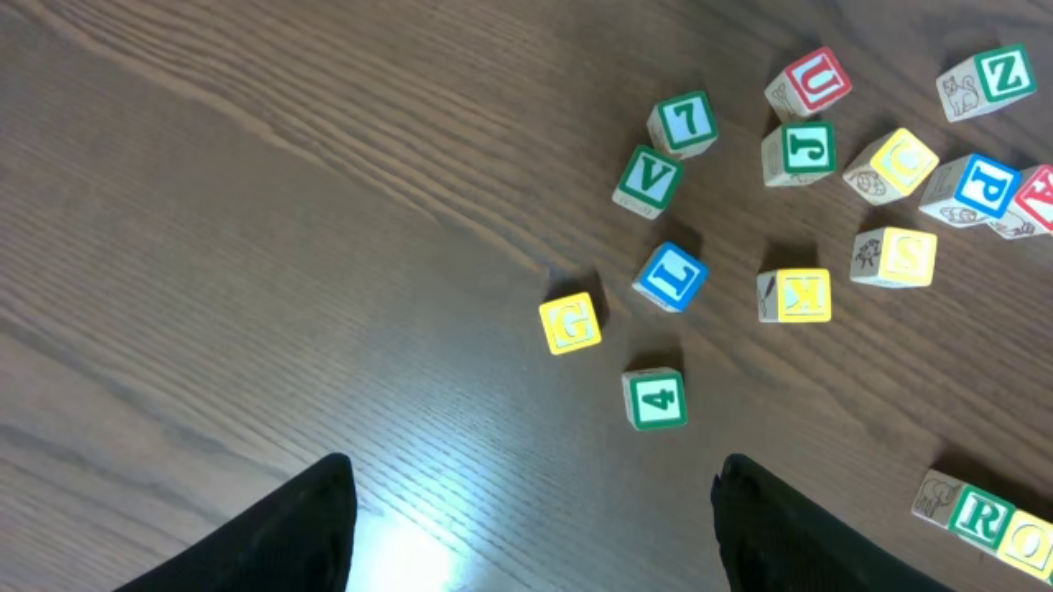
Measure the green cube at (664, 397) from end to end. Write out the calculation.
Physical size ≈ 3.4 cm
Endpoints: (626, 402), (685, 395)
Apparent size = sqrt((685 - 626)^2 + (402 - 395)^2) = 59 px
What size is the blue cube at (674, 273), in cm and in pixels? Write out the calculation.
Physical size ≈ 3.3 cm
Endpoints: (655, 303), (686, 255)
Apparent size = sqrt((686 - 655)^2 + (303 - 255)^2) = 57 px
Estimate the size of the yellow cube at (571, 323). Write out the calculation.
Physical size ≈ 3.1 cm
Endpoints: (544, 331), (596, 316)
Apparent size = sqrt((596 - 544)^2 + (331 - 316)^2) = 54 px
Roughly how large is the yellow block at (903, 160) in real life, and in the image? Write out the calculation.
Physical size ≈ 2.9 cm
Endpoints: (886, 144), (923, 179)
Apparent size = sqrt((923 - 886)^2 + (179 - 144)^2) = 51 px
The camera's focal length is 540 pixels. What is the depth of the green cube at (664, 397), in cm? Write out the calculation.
Distance = focal length * physical size / apparent size = 540 * 3.4 / 59 = 31.1 cm
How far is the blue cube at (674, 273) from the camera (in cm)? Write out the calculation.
Distance = focal length * physical size / apparent size = 540 * 3.3 / 57 = 31.3 cm
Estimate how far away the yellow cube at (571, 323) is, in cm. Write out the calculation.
Distance = focal length * physical size / apparent size = 540 * 3.1 / 54 = 31.0 cm
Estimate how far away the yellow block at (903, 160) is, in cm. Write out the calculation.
Distance = focal length * physical size / apparent size = 540 * 2.9 / 51 = 30.7 cm
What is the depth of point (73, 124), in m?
0.354
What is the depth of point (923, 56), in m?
0.337
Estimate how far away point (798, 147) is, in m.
0.307
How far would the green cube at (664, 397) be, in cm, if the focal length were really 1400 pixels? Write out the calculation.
Distance = focal length * physical size / apparent size = 1400 * 3.4 / 59 = 80.7 cm
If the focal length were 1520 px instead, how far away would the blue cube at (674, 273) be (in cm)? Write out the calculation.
Distance = focal length * physical size / apparent size = 1520 * 3.3 / 57 = 88.0 cm
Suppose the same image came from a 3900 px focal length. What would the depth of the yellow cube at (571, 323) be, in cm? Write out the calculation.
Distance = focal length * physical size / apparent size = 3900 * 3.1 / 54 = 223.9 cm
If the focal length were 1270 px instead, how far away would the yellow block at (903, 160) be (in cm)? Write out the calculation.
Distance = focal length * physical size / apparent size = 1270 * 2.9 / 51 = 72.2 cm
